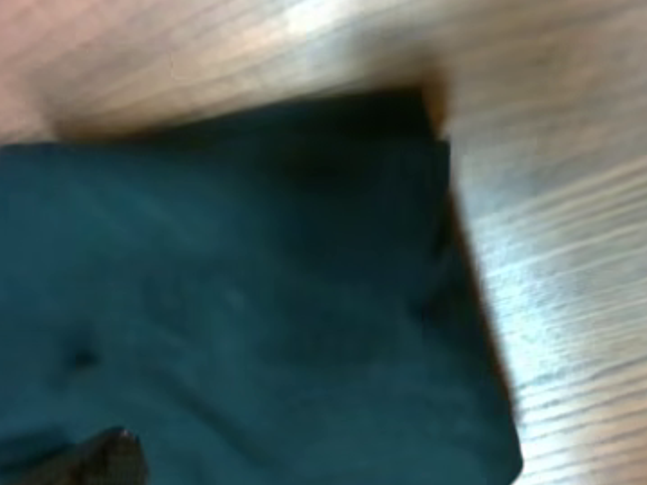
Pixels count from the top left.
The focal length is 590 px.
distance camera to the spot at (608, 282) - 20.1 cm
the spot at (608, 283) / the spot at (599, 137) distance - 5.7 cm
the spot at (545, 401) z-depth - 23.4 cm
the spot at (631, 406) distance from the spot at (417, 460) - 9.3 cm
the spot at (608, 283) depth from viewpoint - 20.1 cm
